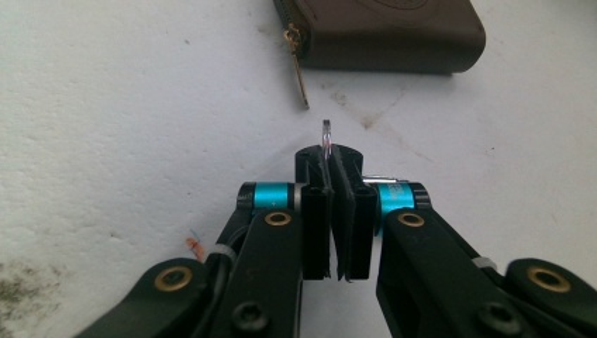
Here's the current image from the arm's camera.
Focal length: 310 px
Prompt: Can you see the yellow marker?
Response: No

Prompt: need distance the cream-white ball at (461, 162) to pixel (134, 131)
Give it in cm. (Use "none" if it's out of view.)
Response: none

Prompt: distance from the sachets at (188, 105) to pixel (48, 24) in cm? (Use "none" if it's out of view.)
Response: none

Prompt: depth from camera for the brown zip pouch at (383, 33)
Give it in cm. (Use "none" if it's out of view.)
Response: 13.6 cm

